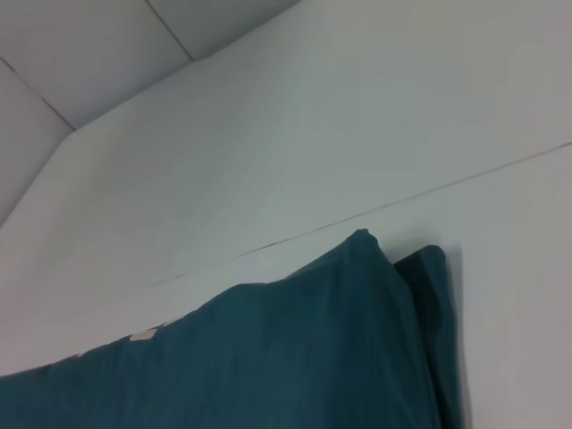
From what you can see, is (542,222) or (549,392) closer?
(549,392)

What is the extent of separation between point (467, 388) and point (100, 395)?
0.322 meters

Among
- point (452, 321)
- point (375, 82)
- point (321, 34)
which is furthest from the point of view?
point (321, 34)

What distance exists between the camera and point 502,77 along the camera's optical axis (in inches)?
18.09

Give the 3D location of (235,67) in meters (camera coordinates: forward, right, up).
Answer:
(0.888, -0.090, 0.244)

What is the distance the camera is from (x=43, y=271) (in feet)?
2.509

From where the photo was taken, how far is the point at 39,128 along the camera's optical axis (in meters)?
1.187

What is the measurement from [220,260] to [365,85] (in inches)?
9.78

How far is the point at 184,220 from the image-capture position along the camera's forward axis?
0.621 meters

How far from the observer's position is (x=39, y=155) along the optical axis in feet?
3.839

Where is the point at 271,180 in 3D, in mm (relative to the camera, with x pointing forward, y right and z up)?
(567, -21, 38)

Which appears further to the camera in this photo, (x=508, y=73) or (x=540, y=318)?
(x=508, y=73)

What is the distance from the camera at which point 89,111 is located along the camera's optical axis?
1197 millimetres

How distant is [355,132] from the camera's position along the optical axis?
535 mm

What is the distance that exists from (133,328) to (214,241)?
11.3 cm

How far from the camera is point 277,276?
450 mm

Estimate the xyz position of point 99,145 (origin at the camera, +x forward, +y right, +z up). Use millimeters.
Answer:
(1035, -363, 136)

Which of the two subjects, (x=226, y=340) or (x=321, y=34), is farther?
(x=321, y=34)

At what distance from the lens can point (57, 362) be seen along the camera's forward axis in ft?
1.830

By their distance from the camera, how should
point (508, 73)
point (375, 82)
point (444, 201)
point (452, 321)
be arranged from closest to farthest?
point (452, 321) < point (444, 201) < point (508, 73) < point (375, 82)

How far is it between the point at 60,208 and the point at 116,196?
6.72 inches

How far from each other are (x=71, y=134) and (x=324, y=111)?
83.6cm

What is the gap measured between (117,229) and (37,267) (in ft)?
0.556
